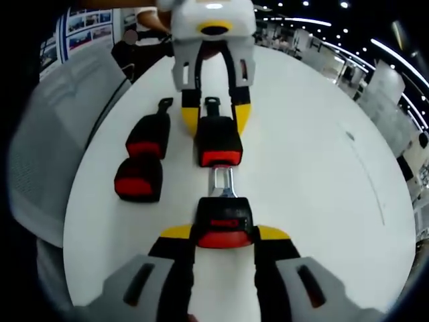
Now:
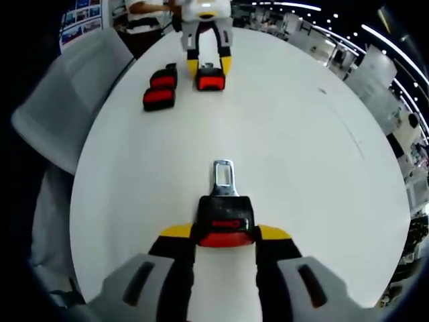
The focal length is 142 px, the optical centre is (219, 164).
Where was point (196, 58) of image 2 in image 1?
[195, 105]
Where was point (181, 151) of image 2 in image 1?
hidden
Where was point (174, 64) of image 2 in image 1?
[171, 101]
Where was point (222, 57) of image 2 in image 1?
[237, 104]
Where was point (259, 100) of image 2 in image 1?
[283, 180]
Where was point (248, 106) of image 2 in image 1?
[268, 195]
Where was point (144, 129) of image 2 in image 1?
[123, 229]
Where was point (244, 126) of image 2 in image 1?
hidden
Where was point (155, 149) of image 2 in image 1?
hidden
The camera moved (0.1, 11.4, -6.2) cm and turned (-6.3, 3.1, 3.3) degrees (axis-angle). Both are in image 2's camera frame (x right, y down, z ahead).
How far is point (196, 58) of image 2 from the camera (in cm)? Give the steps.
In image 1: (195, 105)
Lens distortion: too large to triangulate
Depth ~ 20.5 cm
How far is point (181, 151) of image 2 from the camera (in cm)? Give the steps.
In image 1: hidden, so can't triangulate
Depth ~ 16.6 cm
